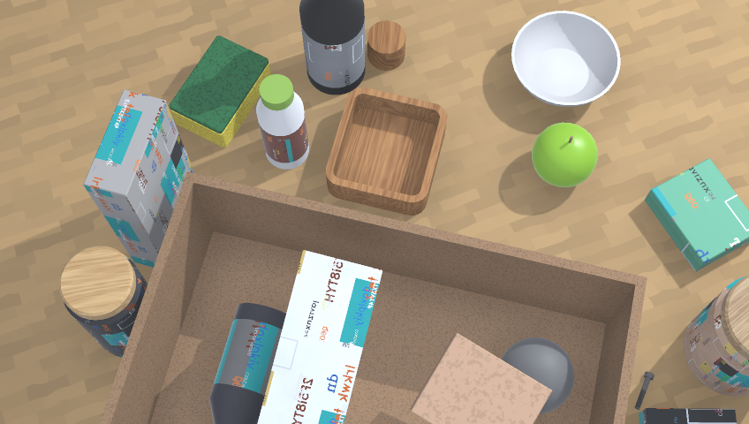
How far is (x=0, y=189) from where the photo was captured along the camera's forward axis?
3.288ft

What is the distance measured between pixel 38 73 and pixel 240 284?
0.319 metres

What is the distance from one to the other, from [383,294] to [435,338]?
0.212 feet

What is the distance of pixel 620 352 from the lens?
83.7 centimetres

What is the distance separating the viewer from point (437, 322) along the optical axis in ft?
3.110

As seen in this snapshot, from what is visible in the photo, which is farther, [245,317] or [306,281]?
[245,317]

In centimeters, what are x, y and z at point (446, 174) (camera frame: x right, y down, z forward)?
(7.2, -3.7, 100.8)

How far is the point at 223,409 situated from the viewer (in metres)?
0.871

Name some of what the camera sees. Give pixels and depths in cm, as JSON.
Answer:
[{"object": "bowl", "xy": [565, 58], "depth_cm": 105.3}, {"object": "tray", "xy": [386, 151], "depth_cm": 101.4}]

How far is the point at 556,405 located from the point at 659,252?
0.662 ft

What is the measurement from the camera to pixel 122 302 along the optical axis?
82.0 cm

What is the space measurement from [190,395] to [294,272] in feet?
0.488

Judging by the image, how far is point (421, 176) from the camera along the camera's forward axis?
1.004 metres

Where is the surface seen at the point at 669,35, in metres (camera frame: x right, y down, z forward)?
(0.311, -0.185, 1.068)

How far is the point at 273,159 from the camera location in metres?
0.997

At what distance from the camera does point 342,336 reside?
0.821 m

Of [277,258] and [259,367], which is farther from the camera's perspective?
[277,258]

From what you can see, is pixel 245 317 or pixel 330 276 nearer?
pixel 330 276
